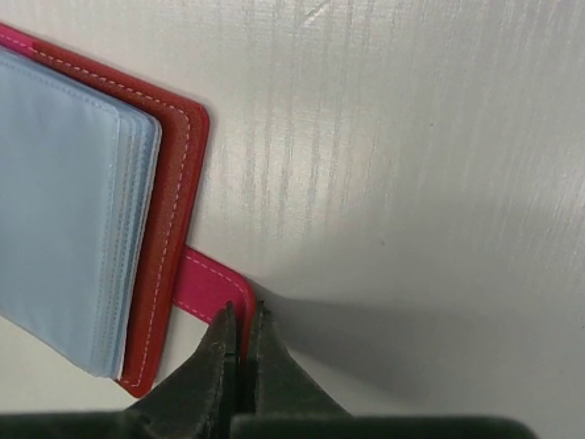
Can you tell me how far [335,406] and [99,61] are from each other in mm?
112

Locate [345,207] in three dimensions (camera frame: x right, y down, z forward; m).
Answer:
(0.013, -0.003, 0.128)

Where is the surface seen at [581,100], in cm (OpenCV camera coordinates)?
(5.5, -2.2, 10.2)

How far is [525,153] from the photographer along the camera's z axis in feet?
0.356

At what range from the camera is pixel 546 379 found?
0.122 meters

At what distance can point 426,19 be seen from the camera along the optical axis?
0.108m

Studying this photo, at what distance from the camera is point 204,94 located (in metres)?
0.133

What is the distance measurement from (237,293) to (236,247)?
1.3cm

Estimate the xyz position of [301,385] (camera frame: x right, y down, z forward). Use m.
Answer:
(0.001, 0.029, 0.089)

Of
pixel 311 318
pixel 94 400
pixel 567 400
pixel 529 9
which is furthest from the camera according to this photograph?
pixel 94 400

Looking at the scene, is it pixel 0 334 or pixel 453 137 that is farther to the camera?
pixel 0 334

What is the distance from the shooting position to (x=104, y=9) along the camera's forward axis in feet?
0.446

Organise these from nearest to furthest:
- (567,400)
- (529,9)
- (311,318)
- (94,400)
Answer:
1. (529,9)
2. (567,400)
3. (311,318)
4. (94,400)

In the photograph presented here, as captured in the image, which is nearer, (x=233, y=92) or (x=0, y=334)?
(x=233, y=92)

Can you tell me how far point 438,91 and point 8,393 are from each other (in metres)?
0.217

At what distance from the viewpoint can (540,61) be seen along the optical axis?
0.102 meters

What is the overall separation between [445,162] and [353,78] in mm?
27

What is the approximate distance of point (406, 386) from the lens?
138 mm

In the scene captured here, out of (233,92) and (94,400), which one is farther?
(94,400)

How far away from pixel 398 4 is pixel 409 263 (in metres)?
0.057

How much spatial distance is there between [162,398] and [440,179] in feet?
0.245

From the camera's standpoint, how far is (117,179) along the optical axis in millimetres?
139

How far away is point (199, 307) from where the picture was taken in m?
0.153
